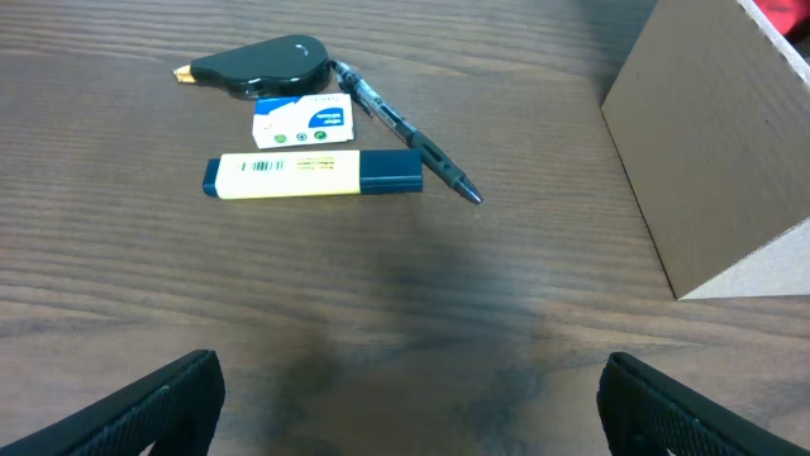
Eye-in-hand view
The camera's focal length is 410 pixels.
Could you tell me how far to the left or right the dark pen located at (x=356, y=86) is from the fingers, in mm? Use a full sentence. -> Laterally, the dark pen located at (x=356, y=86) lies away from the gripper tips by 33 mm to the left.
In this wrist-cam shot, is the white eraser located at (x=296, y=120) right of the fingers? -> nope
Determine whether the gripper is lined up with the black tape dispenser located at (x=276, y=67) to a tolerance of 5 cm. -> nope
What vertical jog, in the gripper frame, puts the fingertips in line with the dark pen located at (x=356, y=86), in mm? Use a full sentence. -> The up/down offset of the dark pen located at (x=356, y=86) from the tool axis, in the end effector's frame, is 39 mm up.
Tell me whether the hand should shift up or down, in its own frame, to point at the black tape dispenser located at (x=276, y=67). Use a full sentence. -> For pointing at the black tape dispenser located at (x=276, y=67), the required vertical shift in gripper coordinates is up.
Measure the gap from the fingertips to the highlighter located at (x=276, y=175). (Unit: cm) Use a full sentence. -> The highlighter located at (x=276, y=175) lies roughly 15.0 cm from the fingertips.
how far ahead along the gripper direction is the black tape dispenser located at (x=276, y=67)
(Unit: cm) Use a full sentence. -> The forward distance from the fingertips along the approach axis to the black tape dispenser located at (x=276, y=67) is 20.0 cm.
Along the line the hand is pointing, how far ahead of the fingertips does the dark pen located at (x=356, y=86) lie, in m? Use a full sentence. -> Moving straight along its axis, the tool tip reaches the level of the dark pen located at (x=356, y=86) after 0.201 m.
